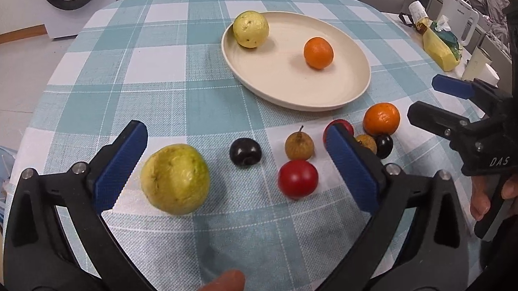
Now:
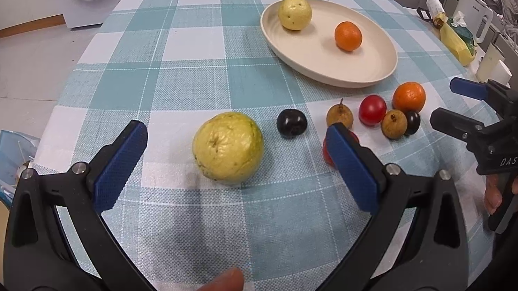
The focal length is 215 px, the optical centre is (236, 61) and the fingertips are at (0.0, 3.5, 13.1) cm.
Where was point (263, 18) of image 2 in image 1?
[225, 36]
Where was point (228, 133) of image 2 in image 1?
[168, 169]
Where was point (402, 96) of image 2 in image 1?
[372, 119]
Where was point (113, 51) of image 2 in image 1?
[79, 72]
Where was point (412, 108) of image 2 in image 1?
[384, 132]
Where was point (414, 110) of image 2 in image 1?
[386, 134]
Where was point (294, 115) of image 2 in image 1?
[248, 145]
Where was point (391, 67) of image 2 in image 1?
[363, 86]
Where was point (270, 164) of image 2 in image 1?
[222, 194]
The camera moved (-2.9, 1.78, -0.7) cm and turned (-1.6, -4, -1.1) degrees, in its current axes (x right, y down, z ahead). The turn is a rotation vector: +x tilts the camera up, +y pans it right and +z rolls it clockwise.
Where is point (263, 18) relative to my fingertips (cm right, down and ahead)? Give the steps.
Match in image 1: (225, 36)
Lens distortion: small
Corrected for the turn = (225, 36) rotated by (1.6, 4, 1.1) degrees = (241, 30)
Shift in x = 241 − 263 = -22 px
Pixels from centre = 241 − 236 = 5 px
Depth = (focal length × move right − pixels from centre × move ahead) / shift = (215 × (-2.9) − 5 × (-0.7)) / (-22) = (-623.5 − (-3.5)) / (-22) = -620 / (-22) = 28.2 cm
Right of the camera ≈ 3.7 cm
Down from the camera ≈ -5.7 cm
From the fingertips = (right, down, depth) − fingertips = (3.7, -5.7, 28.2) − (0.0, 3.5, 13.1) = (3.7, -9.2, 15.1) cm
Would the fingertips close on that exact spot? no
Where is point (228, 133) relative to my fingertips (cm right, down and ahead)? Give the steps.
Match in image 1: (168, 169)
Lens distortion: too large to triangulate
Depth ≈ 12.4 cm
Right of the camera ≈ -0.5 cm
Down from the camera ≈ 4.3 cm
From the fingertips = (right, down, depth) − fingertips = (-0.5, 4.3, 12.4) − (0.0, 3.5, 13.1) = (-0.5, 0.8, -0.7) cm
Would the fingertips close on that exact spot? yes
